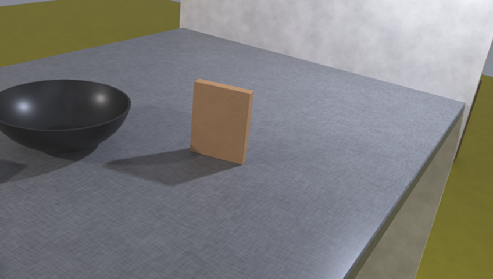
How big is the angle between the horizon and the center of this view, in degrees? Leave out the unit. 26
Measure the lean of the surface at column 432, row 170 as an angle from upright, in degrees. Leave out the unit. 0
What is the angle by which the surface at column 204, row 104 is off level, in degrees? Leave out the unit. 90
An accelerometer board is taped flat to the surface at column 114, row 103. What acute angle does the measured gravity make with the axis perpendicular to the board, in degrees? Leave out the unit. 62
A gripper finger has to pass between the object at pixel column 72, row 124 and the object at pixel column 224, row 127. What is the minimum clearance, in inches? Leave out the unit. 3
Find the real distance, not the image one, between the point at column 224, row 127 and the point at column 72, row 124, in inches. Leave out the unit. 9
